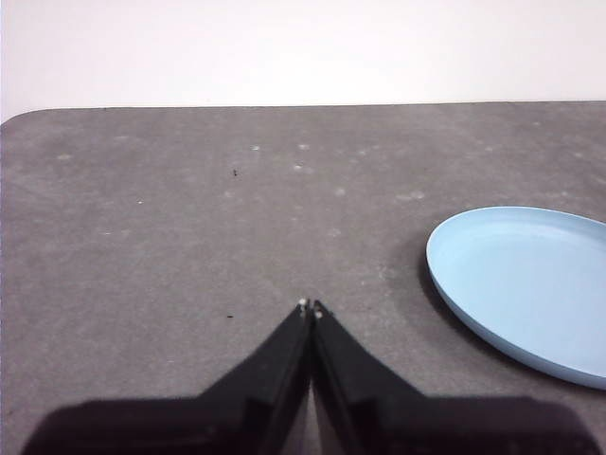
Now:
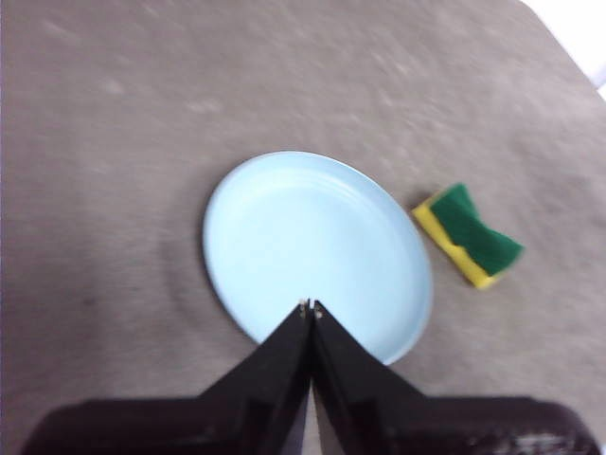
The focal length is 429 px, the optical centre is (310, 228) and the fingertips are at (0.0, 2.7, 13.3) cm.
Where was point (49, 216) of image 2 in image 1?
[299, 261]
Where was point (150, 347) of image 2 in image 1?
[387, 351]
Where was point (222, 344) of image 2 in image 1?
[462, 357]
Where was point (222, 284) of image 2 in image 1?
[458, 305]
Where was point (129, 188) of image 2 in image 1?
[357, 245]
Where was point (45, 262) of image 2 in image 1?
[297, 287]
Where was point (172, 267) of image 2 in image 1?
[401, 295]
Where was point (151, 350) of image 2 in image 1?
[389, 353]
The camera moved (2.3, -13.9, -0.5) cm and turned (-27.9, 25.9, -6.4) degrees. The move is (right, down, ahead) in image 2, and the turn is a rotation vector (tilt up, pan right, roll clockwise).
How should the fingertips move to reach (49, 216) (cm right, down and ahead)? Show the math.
Match in image 1: (299, 261)
Lens distortion: small
Without the rotation = (299, 261) rotated by (27.9, -25.9, 6.4) degrees = (81, 12)
Shift in y = 12 - 216 = -204 px
Pixels from centre = 12 - 228 = -216 px
Depth = (focal length * move down - pixels from centre * move ahead) / shift = (429 * (-13.9) - (-216) * (-0.5)) / (-204) = (-5963.1 - 108) / (-204) = -6071.1 / (-204) = 29.8 cm
Right of the camera = (x - centre x) * depth / focal length = (49 - 310) * 29.8 / 429 = -18.1 cm
Down from the camera = (y - centre y) * depth / focal length = (216 - 228) * 29.8 / 429 = -0.8 cm
From the fingertips = (right, down, depth) - fingertips = (-18.1, -0.8, 29.8) - (0.0, 2.7, 13.3) = (-18.1, -3.5, 16.5) cm
Would closing now pinch that exact spot? no
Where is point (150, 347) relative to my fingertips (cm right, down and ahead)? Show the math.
Match in image 1: (387, 351)
Lens distortion: small
Without the rotation = (387, 351) rotated by (27.9, -25.9, 6.4) degrees = (184, 131)
Shift in y = 131 - 347 = -216 px
Pixels from centre = 131 - 228 = -97 px
Depth = (focal length * move down - pixels from centre * move ahead) / shift = (429 * (-13.9) - (-97) * (-0.5)) / (-216) = (-5963.1 - 48.5) / (-216) = -6011.6 / (-216) = 27.8 cm
Right of the camera = (x - centre x) * depth / focal length = (150 - 310) * 27.8 / 429 = -10.4 cm
Down from the camera = (y - centre y) * depth / focal length = (347 - 228) * 27.8 / 429 = 7.7 cm
From the fingertips = (right, down, depth) - fingertips = (-10.4, 7.7, 27.8) - (0.0, 2.7, 13.3) = (-10.4, 5.0, 14.5) cm
Would closing now pinch that exact spot? no
